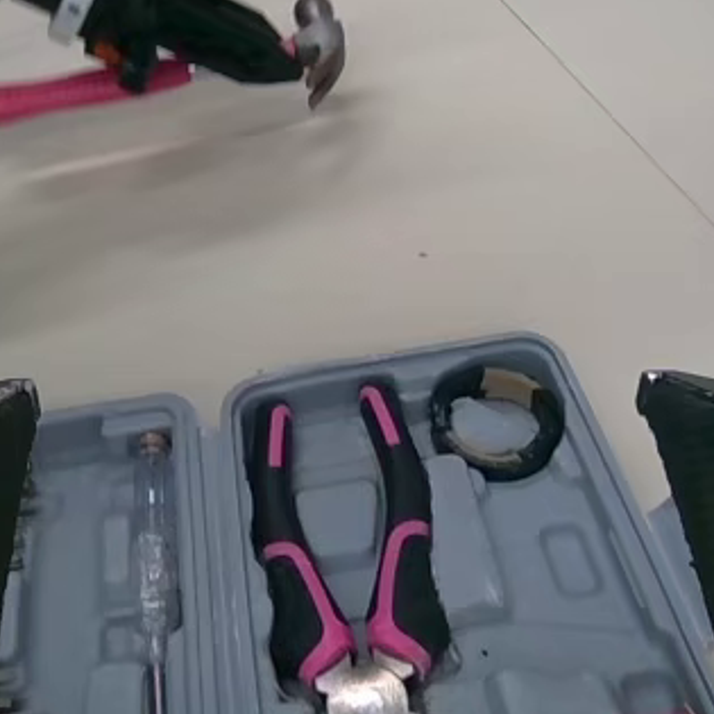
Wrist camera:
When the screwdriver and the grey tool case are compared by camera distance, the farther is the screwdriver.
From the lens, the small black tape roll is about 30.9 centimeters away.
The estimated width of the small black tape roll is 4.3 centimeters.
